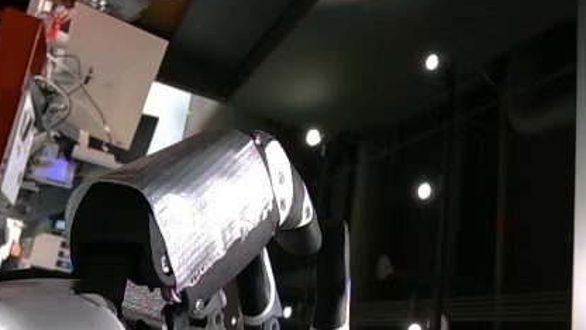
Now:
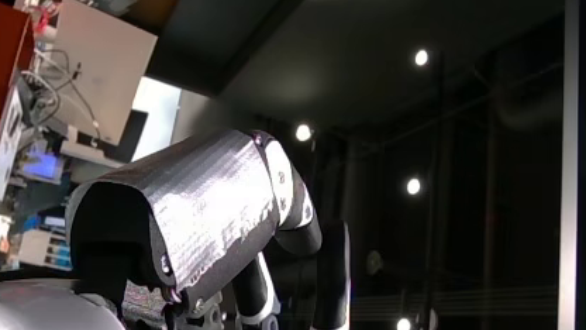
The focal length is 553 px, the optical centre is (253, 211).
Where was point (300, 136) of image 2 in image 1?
[310, 140]
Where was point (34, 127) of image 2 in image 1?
[46, 132]
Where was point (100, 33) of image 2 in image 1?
[112, 38]
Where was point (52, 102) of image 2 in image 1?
[64, 106]
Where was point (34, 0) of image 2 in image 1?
[47, 6]
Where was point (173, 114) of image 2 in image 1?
[184, 119]
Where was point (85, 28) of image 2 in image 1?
[96, 34]
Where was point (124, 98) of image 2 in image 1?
[135, 102]
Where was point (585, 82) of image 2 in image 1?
out of view
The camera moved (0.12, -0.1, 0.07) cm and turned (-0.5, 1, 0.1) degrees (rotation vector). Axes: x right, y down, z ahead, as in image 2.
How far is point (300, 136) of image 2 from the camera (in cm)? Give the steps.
In image 1: (310, 140)
Lens distortion: small
With the camera's turn undone = (310, 140) rotated by (0.5, -1, -0.1) degrees = (300, 135)
Shift in y = 135 - 136 = -1 px, too small to triangulate
Depth ≈ 518.6 cm
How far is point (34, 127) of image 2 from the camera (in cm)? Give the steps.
In image 1: (46, 132)
Lens distortion: small
With the camera's turn undone = (46, 132) rotated by (0.5, -1, -0.1) degrees = (35, 127)
Shift in x = 35 - 34 = 1 px, too small to triangulate
Depth ≈ 162.6 cm
